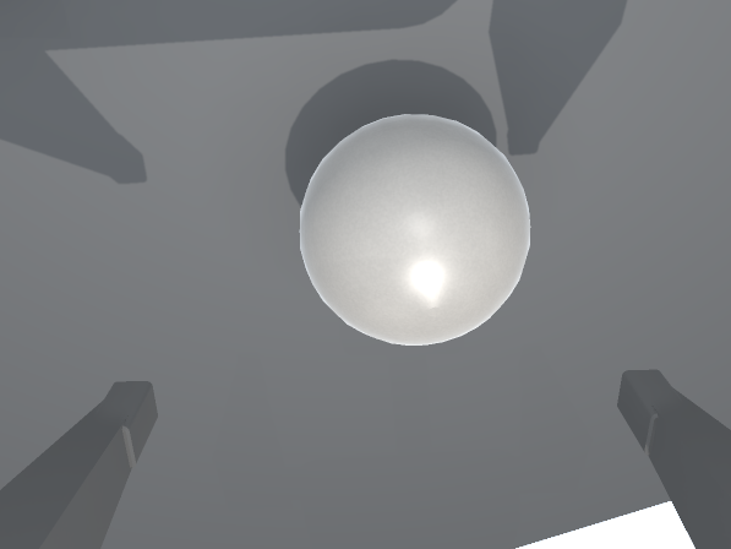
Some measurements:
Prompt: Find the depth of the ball seen at x=414, y=229. Measure in meters. Reply in plain English.
Response: Maybe 0.154 m.

Prompt: Estimate the real-world distance between the ball seen at x=414, y=229 and the surface at x=284, y=401. Measure in meters. Reply in plain English.
Response: I'd say 0.159 m.

Prompt: How far into the scene is the surface at x=41, y=364, counting from the camera (meters)? Reply in plain English.
Response: The depth is 0.257 m.

